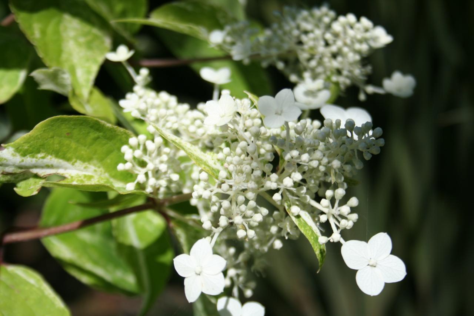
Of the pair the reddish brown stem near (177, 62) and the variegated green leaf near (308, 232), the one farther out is the reddish brown stem.
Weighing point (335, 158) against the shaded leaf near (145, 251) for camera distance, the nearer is point (335, 158).
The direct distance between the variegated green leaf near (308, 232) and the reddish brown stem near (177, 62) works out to 0.15 m.
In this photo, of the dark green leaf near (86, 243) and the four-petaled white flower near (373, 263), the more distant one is the dark green leaf.
